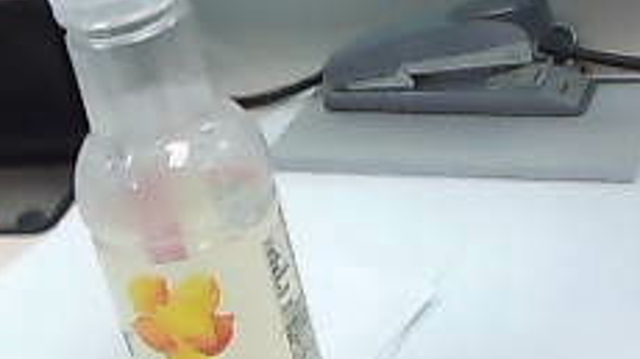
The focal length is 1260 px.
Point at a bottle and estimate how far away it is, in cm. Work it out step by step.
Position in the image: (176, 198)
Edge pixels: (97, 247), (274, 188)
Span in pixels = sqrt((274 - 97)^2 + (247 - 188)^2) = 187 px
Real span: about 5.8 cm
Distance = focal length * real span / span in pixels = 1260 * 5.8 / 187 = 39.1 cm
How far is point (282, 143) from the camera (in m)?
0.66
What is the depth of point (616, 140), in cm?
58.1
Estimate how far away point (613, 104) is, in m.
0.61
